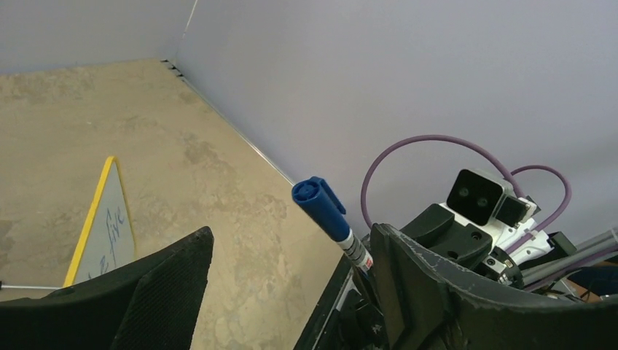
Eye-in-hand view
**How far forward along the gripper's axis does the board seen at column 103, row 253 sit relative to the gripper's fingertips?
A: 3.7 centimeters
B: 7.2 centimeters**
B

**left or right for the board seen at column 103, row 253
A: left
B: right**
A

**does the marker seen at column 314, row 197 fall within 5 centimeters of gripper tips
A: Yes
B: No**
A

